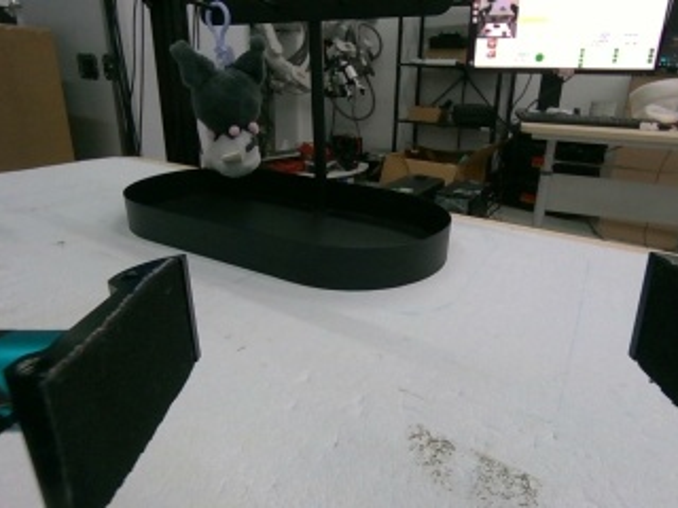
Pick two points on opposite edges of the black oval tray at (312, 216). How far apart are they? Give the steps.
Physical size ≈ 25.7 cm
Opposite edges: (126, 200), (446, 253)
Size in the image = √((446 − 126)² + (253 − 200)²) = 324 px
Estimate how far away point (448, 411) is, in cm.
19.7
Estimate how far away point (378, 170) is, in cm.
323.9
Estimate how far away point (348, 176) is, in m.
3.015
